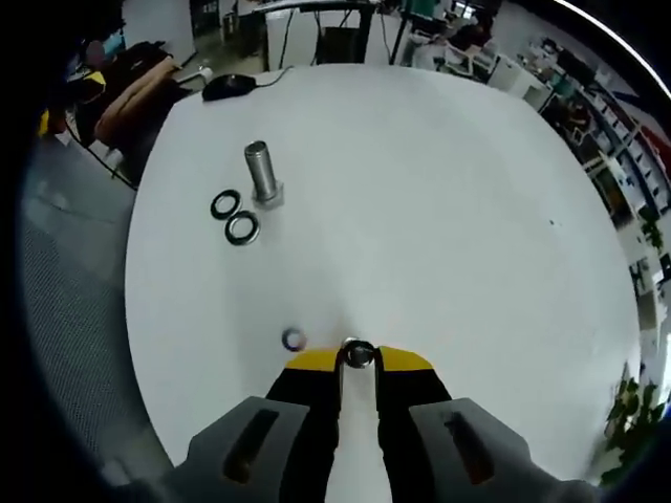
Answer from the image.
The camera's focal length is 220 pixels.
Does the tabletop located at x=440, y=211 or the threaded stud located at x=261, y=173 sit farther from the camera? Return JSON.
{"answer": "tabletop"}

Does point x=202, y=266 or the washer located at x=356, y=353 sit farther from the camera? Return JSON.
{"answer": "point x=202, y=266"}

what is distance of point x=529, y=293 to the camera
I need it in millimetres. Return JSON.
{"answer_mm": 198}

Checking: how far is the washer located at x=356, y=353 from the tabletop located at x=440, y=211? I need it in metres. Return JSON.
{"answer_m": 0.175}

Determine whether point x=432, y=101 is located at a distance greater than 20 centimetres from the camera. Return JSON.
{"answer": true}

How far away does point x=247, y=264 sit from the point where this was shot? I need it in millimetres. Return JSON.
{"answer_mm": 179}

